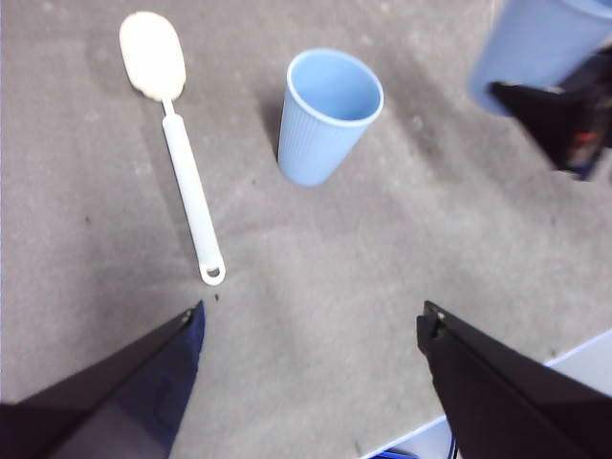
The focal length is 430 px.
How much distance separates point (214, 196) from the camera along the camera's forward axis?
399 millimetres

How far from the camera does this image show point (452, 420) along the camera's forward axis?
0.111m

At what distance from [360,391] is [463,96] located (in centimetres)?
40.9

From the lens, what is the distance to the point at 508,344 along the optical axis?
41.0 cm

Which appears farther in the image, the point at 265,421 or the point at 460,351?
the point at 265,421

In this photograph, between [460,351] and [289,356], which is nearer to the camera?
[460,351]

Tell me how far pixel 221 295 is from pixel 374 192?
7.62 inches

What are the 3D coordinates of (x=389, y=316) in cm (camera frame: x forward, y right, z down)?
(39.1, 6.9, 7.7)

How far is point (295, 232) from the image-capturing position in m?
0.405

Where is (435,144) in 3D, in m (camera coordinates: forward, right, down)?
(0.512, 0.144, -0.101)

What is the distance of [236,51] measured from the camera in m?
0.497

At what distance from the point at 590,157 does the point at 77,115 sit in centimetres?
41.8

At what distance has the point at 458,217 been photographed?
46.8 centimetres

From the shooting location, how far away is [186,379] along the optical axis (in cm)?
11.6

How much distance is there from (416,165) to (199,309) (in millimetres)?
399

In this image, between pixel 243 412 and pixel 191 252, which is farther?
pixel 191 252

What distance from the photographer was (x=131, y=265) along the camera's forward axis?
1.144 ft

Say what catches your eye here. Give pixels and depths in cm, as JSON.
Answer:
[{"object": "brush", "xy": [183, 163], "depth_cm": 38.4}]
